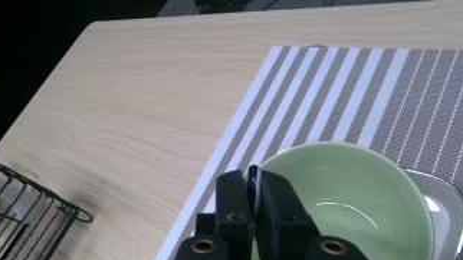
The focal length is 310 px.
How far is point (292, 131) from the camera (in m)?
0.314
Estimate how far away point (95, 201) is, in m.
0.400
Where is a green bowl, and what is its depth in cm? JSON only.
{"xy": [358, 194], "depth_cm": 22.4}
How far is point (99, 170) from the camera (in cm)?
42.6
